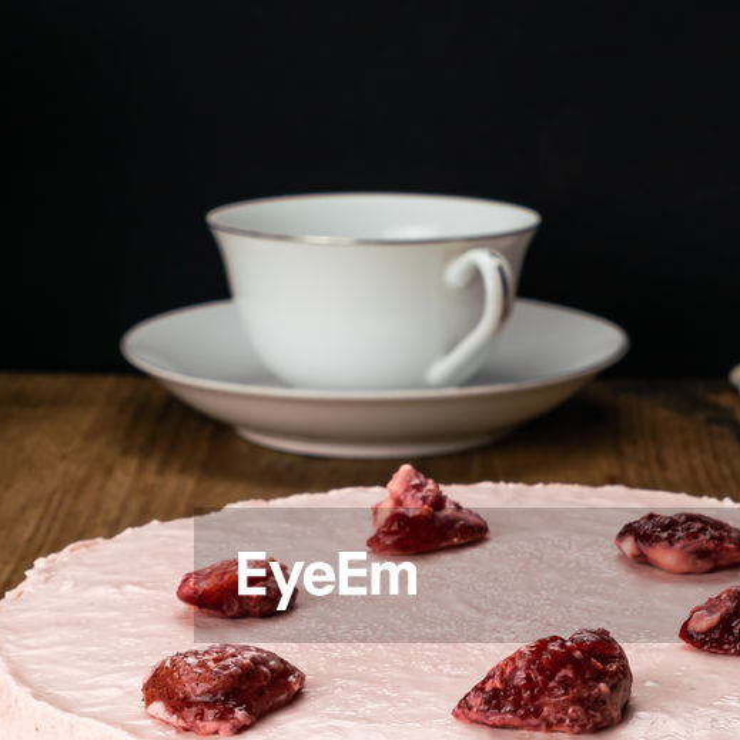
How much distance separates the camera from the white teacup?
=> about 0.818 m
